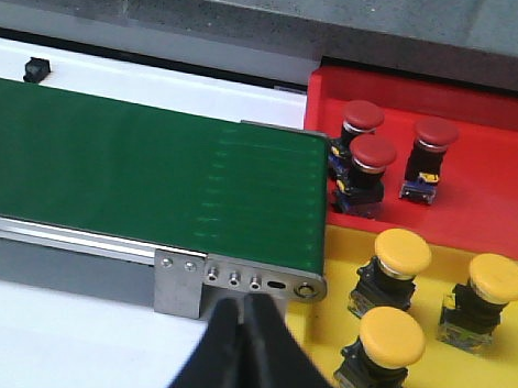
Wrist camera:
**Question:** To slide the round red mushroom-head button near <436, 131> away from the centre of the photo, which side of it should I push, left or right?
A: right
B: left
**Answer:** B

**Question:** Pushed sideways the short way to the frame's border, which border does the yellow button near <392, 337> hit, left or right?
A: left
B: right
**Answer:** B

